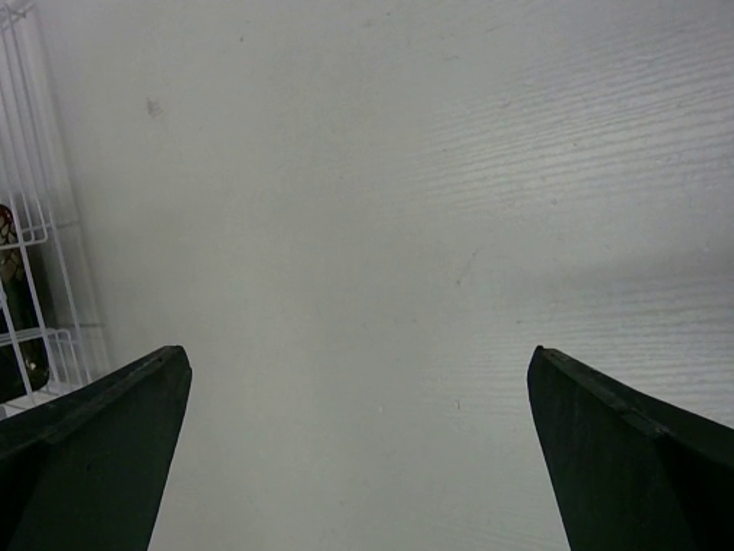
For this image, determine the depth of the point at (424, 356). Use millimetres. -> 313 millimetres.
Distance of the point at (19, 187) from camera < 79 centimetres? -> Yes.
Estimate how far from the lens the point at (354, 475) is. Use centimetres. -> 36.4 centimetres.
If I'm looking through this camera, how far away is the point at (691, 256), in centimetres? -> 22.6 centimetres.
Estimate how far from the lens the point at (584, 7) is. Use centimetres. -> 23.1 centimetres.
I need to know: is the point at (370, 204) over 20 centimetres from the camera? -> Yes.
